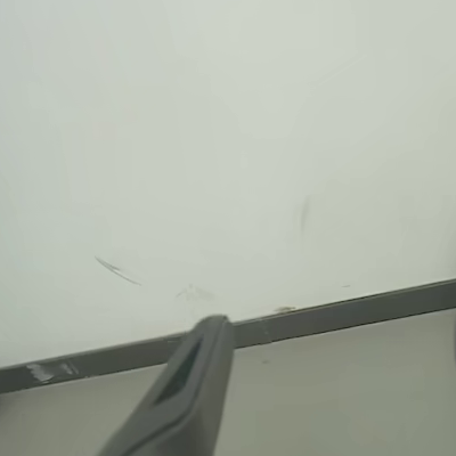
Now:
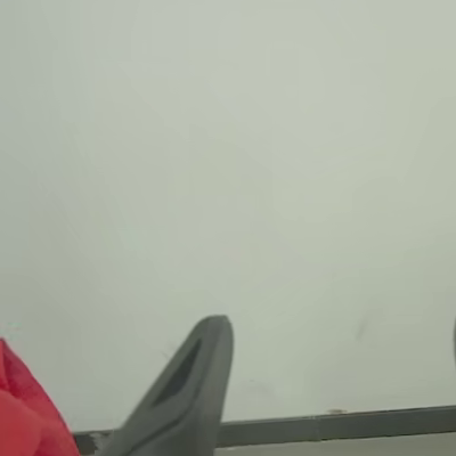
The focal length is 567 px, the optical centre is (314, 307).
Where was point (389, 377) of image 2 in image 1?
[336, 265]
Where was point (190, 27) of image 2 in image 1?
out of view
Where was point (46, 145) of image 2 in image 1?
out of view
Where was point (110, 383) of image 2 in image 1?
[39, 310]
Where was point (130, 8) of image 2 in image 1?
out of view
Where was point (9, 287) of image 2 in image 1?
out of view
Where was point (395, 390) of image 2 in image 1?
[344, 278]
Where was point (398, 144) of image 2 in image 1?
out of view
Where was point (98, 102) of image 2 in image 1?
out of view
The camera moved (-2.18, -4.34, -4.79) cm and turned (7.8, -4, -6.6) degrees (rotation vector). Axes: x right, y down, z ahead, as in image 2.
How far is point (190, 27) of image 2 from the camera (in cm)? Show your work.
Match in image 1: out of view, so can't triangulate
Depth by eye ~ 54.7 cm
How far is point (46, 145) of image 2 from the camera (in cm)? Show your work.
Match in image 1: out of view, so can't triangulate
Depth by eye ~ 64.3 cm
